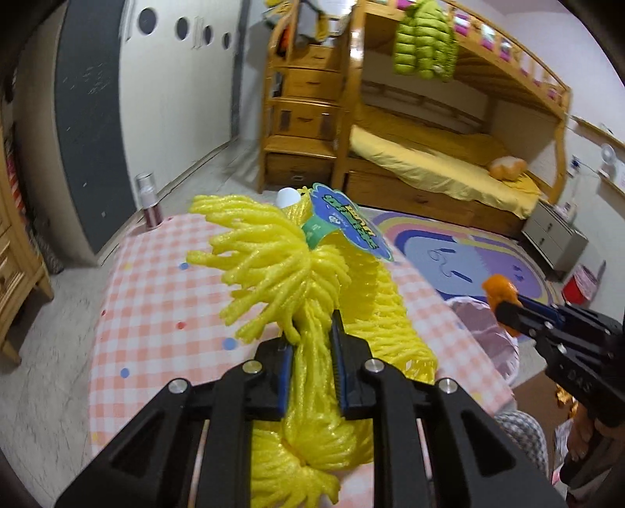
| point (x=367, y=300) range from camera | 13.9 cm |
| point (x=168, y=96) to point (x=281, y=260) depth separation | 88.7 cm |
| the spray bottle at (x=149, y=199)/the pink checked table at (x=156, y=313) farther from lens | the spray bottle |
